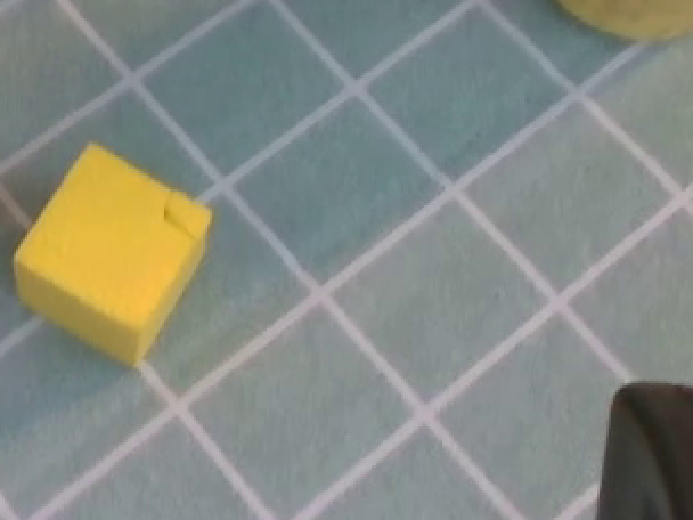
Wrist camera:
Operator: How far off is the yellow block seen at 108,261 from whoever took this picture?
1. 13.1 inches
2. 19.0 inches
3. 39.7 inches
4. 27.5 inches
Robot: 1. 13.1 inches
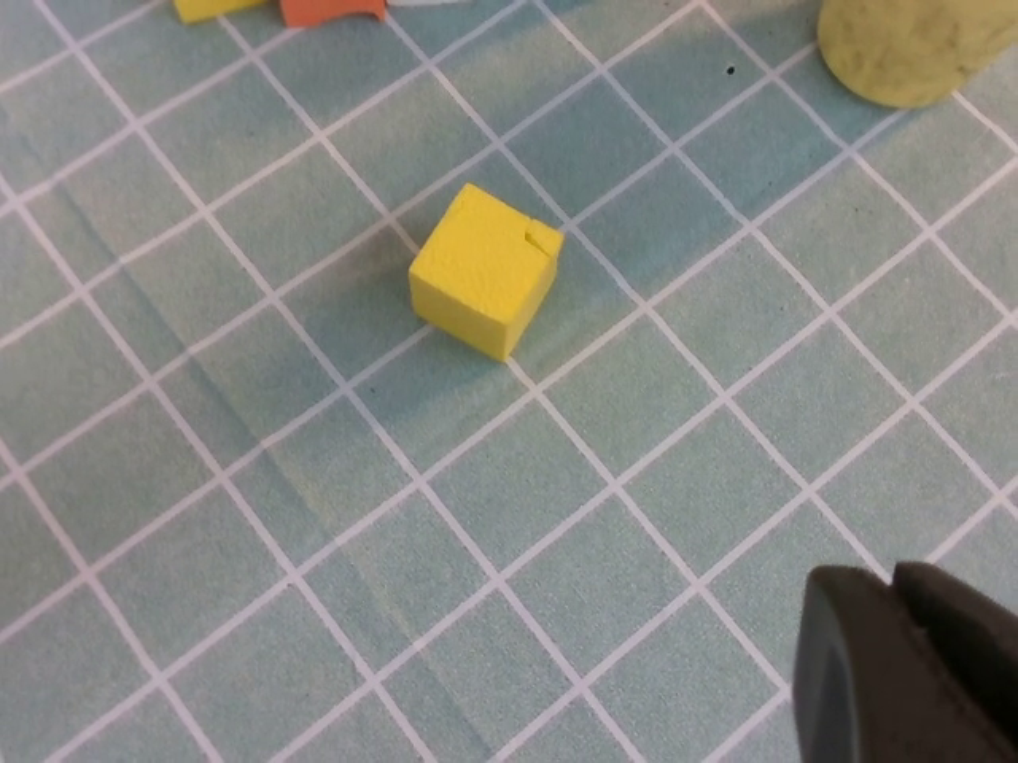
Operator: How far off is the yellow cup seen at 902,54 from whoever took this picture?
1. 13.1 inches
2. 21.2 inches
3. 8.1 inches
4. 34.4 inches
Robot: 1. 13.1 inches
